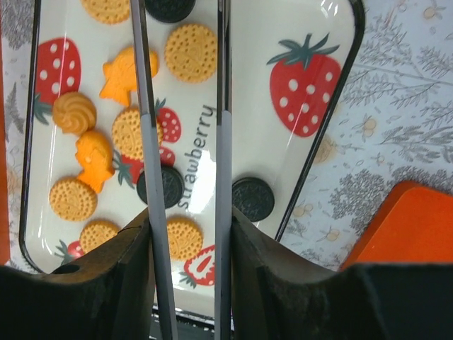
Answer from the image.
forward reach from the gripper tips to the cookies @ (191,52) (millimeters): 163
